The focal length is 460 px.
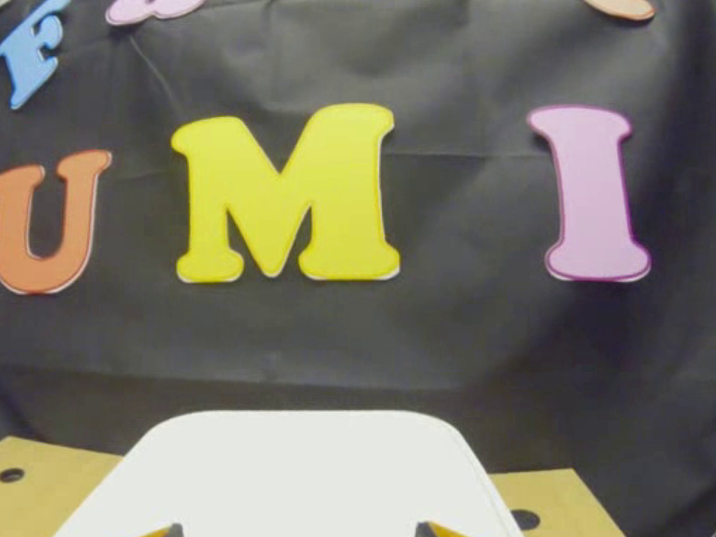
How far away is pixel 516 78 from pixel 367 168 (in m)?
0.300

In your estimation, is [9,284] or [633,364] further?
[9,284]

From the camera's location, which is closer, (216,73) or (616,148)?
(616,148)

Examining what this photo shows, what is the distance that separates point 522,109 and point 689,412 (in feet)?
2.020

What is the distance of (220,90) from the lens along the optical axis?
673 millimetres

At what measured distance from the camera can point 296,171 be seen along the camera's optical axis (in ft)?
2.163

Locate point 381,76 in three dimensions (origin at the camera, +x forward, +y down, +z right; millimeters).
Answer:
(651, -349, 44)

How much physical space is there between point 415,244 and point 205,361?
1.273 ft

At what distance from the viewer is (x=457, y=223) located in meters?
0.634

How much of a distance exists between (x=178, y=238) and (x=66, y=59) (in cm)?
56.2

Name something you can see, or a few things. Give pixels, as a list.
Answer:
- lid (292, 522)

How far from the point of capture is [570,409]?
0.623 meters

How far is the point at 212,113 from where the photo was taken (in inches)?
26.50

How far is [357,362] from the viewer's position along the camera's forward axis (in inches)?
25.69

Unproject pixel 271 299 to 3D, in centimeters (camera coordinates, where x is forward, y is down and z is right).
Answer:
(66.9, 5.2, -13.1)

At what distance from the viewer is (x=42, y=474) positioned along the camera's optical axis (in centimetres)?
56.3

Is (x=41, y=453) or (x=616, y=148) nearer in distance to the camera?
(x=616, y=148)

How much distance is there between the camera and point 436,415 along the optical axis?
2.103 ft
